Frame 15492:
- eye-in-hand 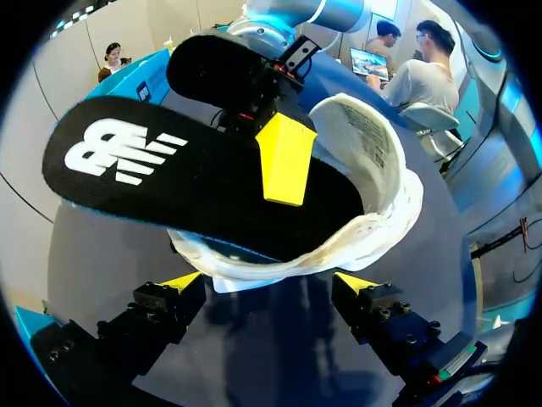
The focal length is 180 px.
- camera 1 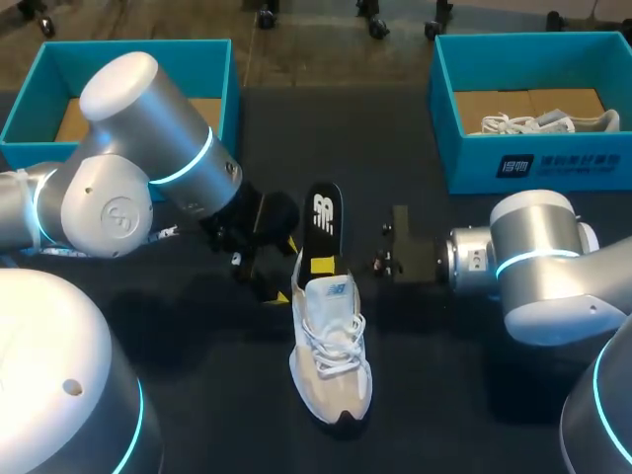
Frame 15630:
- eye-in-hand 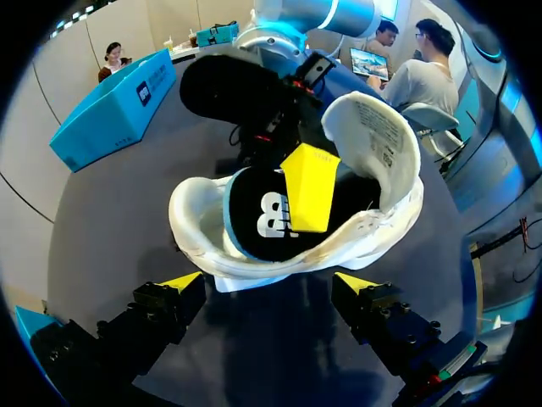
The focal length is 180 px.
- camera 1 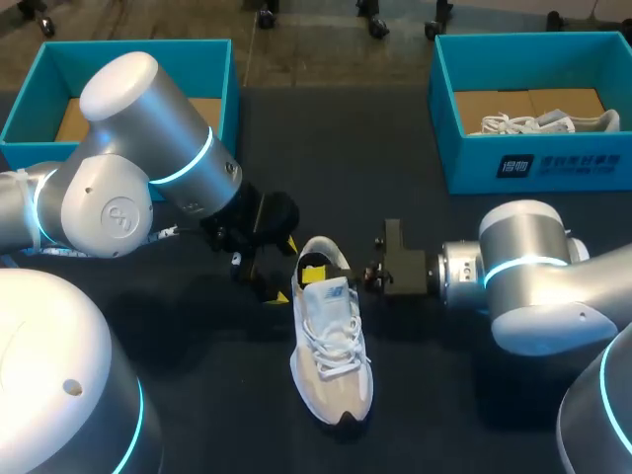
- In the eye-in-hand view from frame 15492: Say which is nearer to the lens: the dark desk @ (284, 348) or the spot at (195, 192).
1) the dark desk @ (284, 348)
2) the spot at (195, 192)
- 2
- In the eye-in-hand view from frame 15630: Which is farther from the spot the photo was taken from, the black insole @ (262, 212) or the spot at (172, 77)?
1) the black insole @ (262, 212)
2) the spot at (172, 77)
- 2
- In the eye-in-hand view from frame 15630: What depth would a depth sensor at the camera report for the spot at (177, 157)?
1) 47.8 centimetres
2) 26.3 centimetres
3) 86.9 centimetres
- 2
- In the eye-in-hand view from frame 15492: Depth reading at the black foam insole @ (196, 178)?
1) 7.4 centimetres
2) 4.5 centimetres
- 1
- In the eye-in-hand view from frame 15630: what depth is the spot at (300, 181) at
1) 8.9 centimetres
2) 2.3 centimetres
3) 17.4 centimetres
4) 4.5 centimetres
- 1
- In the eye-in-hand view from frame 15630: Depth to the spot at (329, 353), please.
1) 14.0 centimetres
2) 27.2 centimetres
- 1
